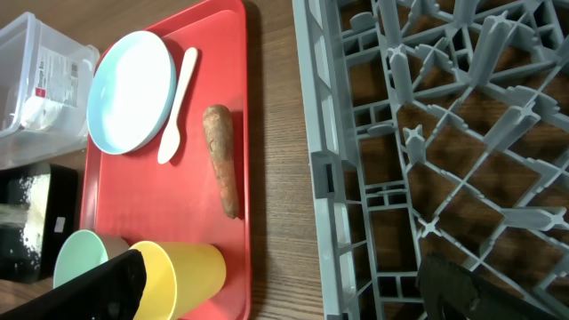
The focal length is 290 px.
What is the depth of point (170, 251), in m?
0.252
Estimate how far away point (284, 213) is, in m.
0.294
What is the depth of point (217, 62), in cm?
36.7
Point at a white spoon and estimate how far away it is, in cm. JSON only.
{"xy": [171, 137], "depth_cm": 36.9}
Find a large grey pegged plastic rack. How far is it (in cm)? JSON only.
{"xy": [334, 48], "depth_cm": 25.2}
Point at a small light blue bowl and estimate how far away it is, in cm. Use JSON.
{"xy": [133, 88], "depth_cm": 43.3}
